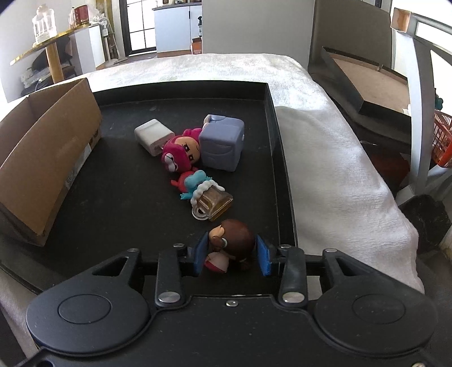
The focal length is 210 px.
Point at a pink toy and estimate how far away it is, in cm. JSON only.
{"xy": [181, 153], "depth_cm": 18.5}
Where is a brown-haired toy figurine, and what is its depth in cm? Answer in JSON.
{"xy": [231, 241], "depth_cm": 11.8}
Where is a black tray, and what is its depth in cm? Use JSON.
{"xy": [121, 203], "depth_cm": 17.8}
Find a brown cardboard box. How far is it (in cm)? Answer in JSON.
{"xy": [55, 135], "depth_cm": 14.9}
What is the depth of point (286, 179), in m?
0.164
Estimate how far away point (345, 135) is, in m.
0.252
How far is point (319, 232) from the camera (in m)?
0.156
